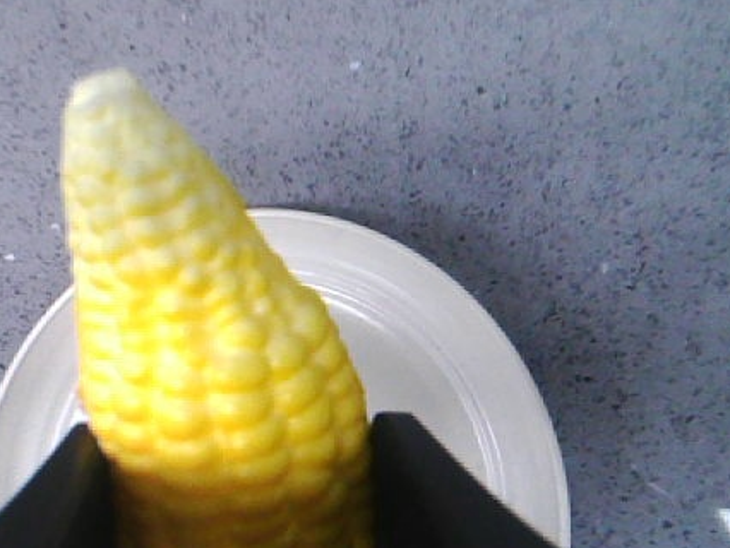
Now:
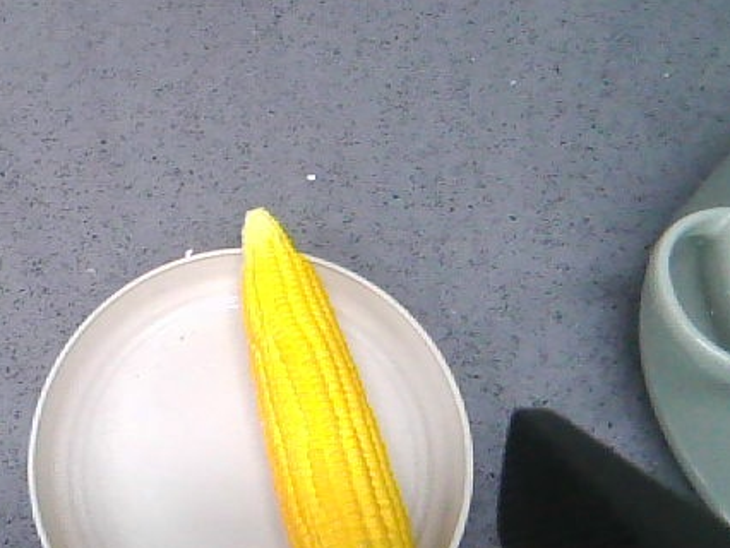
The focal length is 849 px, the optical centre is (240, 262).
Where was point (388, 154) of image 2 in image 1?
[471, 18]
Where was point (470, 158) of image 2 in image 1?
[601, 15]
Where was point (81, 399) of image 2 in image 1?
[40, 433]
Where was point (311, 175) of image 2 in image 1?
[354, 62]
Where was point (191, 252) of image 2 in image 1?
hidden
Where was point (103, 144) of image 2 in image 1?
[63, 30]
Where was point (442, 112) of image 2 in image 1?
out of view
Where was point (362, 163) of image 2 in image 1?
[431, 36]
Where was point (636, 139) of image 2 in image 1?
out of view
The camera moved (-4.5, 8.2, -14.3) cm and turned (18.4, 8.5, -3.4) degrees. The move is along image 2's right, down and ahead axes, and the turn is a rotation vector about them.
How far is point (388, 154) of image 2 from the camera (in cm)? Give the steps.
Match in image 1: (471, 18)
Lens distortion: small
With the camera's turn undone = (471, 18) rotated by (-18.4, -8.5, 3.4) degrees = (339, 310)
Parallax in y = 310 - 154 = 156 px
Pixels from centre = 310 - 262 = 48 px
Depth = (focal length × move down - pixels from centre × move ahead) / parallax = (849 × 8.2 - 48 × (-14.3)) / 156 = (6961.8 - (-686.4)) / 156 = 7648.2 / 156 = 49.0 cm
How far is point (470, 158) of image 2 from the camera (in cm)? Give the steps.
Match in image 1: (601, 15)
Lens distortion: small
With the camera's turn undone = (601, 15) rotated by (-18.4, -8.5, 3.4) degrees = (455, 316)
Parallax in y = 316 - 158 = 158 px
Pixels from centre = 316 - 262 = 54 px
Depth = (focal length × move down - pixels from centre × move ahead) / parallax = (849 × 8.2 - 54 × (-14.3)) / 158 = (6961.8 - (-772.2)) / 158 = 7734 / 158 = 48.9 cm
